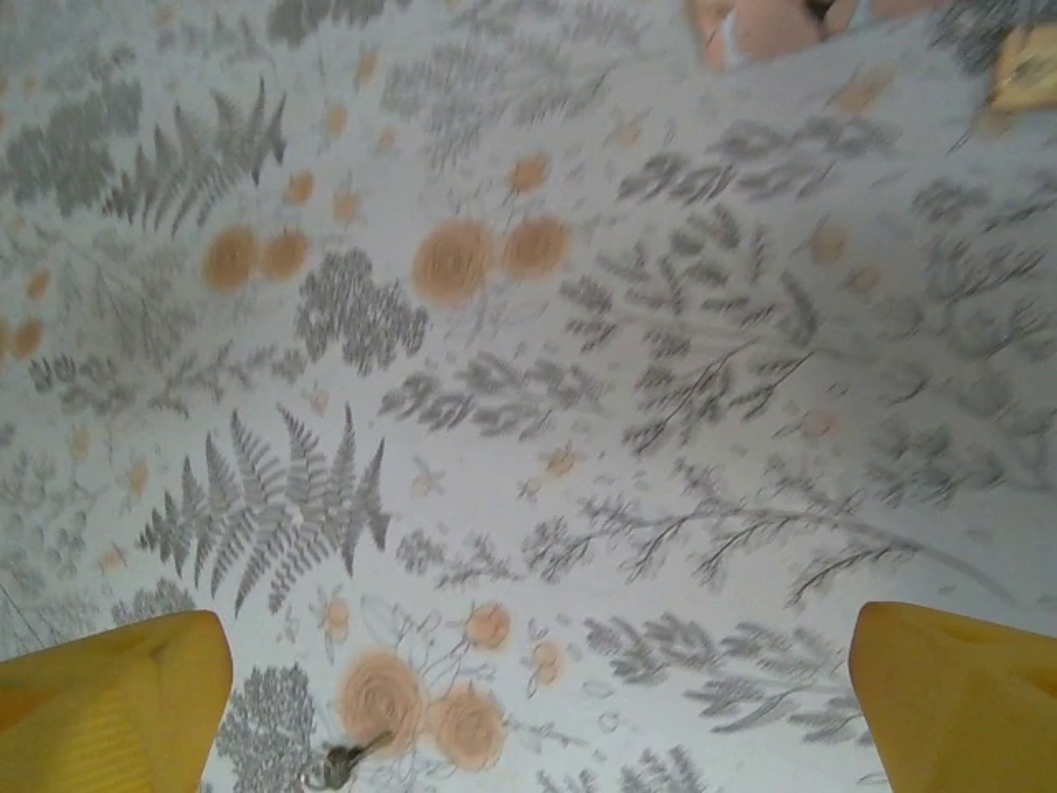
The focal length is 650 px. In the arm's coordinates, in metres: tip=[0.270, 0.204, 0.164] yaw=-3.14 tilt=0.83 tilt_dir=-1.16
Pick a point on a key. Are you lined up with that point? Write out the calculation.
Key: at (339, 764)
Where the gripper would land if lowered vertically: (707, 615)
Gap right in the picture ~ -0.153 m
Gap up in the picture ~ -0.058 m
Picture right, in the arm's axes = (cos(yaw), sin(yaw)) = (cos(-3.14), sin(-3.14)) = (-1.000, -0.002)
Picture up, in the arm's axes = (-sin(yaw), cos(yaw)) = (0.002, -1.000)
Move = gap right * picture right + gap up * picture up = -0.153 * (-1.000, -0.002) + (-0.058) * (0.002, -1.000) = (0.153, 0.058) m
Target = tip + move = (0.270, 0.204) + (0.153, 0.058) = (0.423, 0.262) m
Length of the move = sqrt(0.153**2 + 0.058**2) = 0.164 m
Lined up (within 0.02 m)? 0.164 >= 0.02, so no
